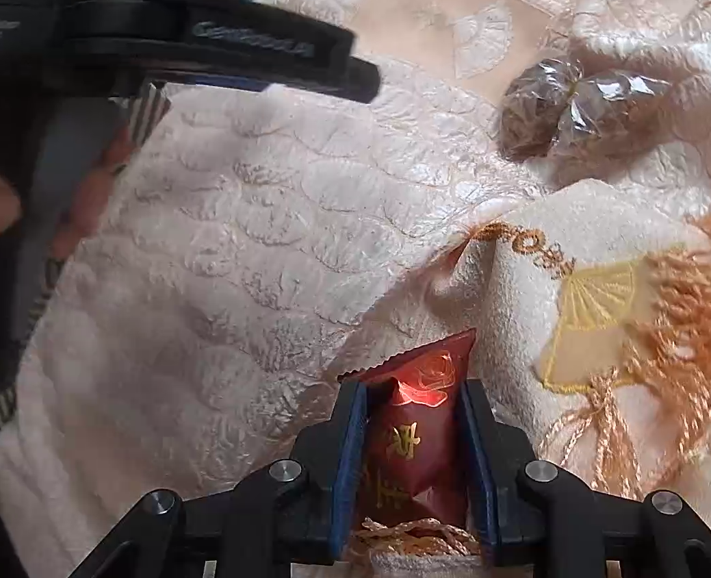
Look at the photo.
Of the candy packet at [412, 435] and the surface at [316, 282], the one with the larger depth is the surface at [316, 282].
For the surface at [332, 464] versus the surface at [647, 128], closer to the camera is the surface at [332, 464].
Subtracting the depth of the peach quilted cloth at [278, 270] from that of the surface at [436, 116] gives 5cm.
Of the two, the surface at [352, 40] and the surface at [673, 430], the one nearest the camera is the surface at [673, 430].
The scene depth at the surface at [621, 73] is 16cm.
